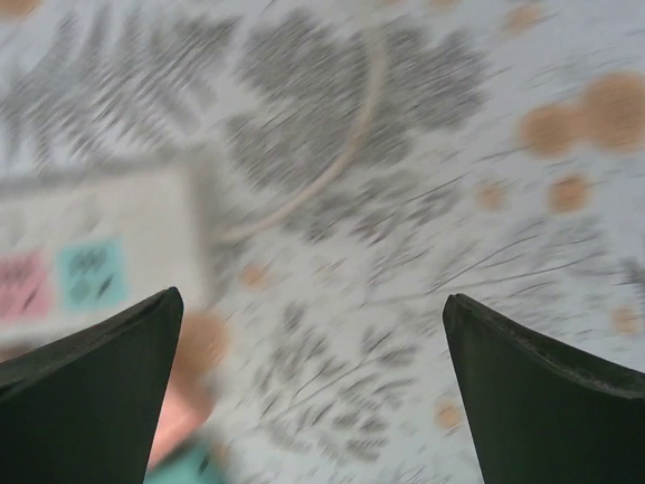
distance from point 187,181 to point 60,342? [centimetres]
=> 14.6 centimetres
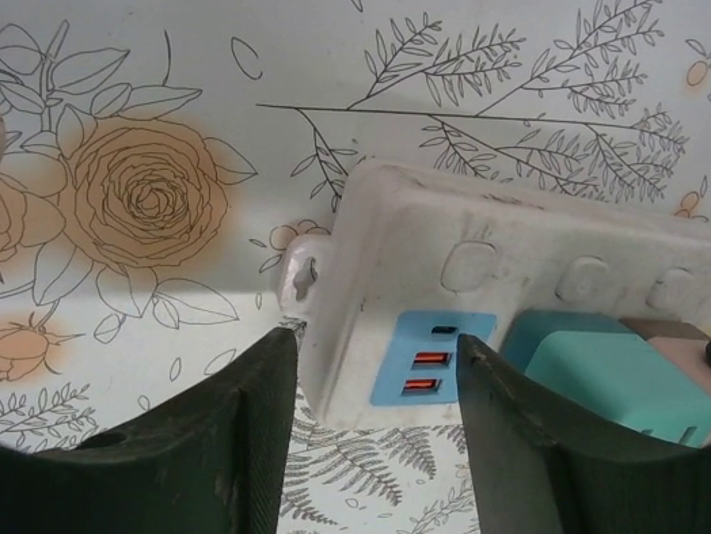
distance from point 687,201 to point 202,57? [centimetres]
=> 18.8 centimetres
